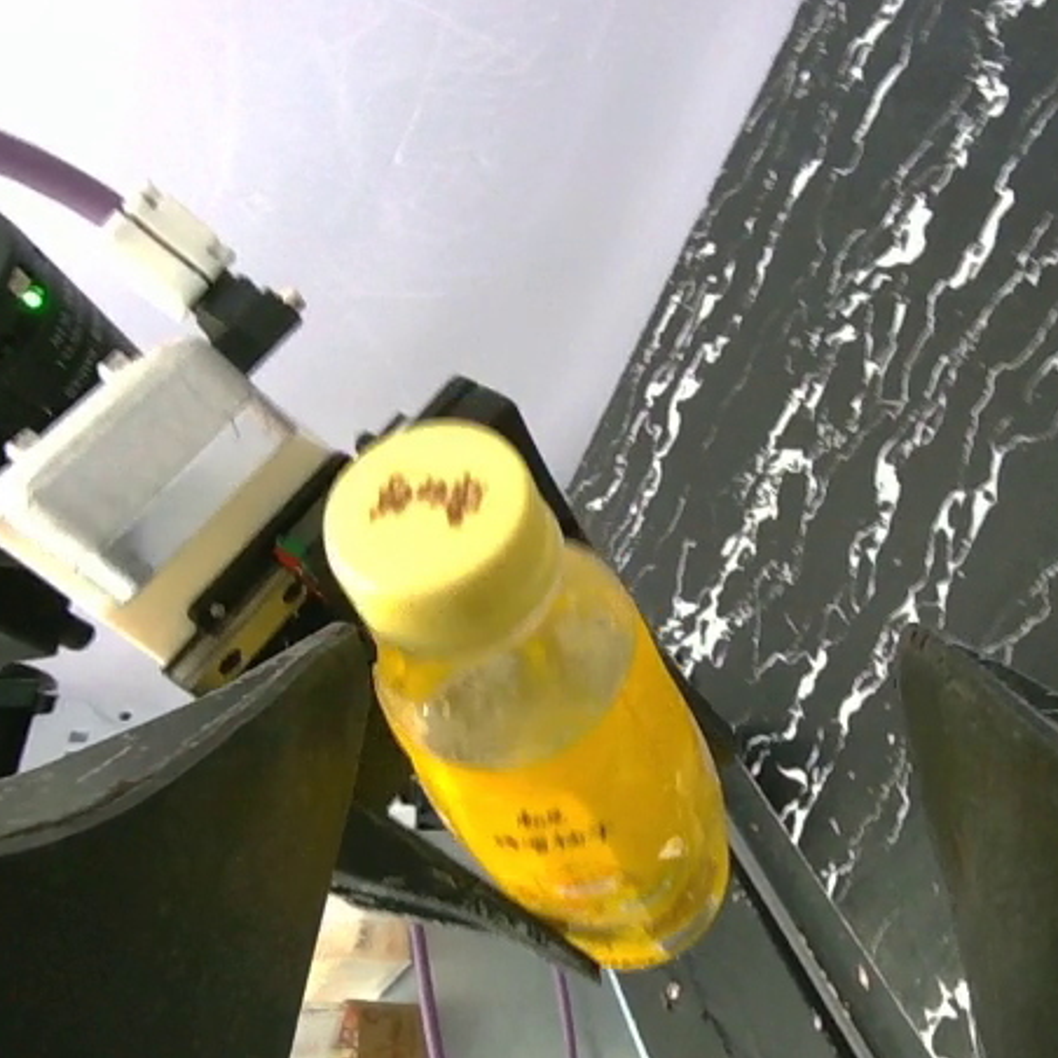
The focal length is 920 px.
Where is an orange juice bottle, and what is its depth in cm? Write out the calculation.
Pixel: (537, 712)
Endpoints: (413, 759), (648, 633)
Size in pixels = sqrt((648 - 413)^2 + (759 - 633)^2) = 267 px
Real size ≈ 4.7 cm
Depth = focal length * real size / size in pixels = 920 * 4.7 / 267 = 16.2 cm
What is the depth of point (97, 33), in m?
0.557
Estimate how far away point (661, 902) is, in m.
0.214
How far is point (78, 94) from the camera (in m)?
0.569
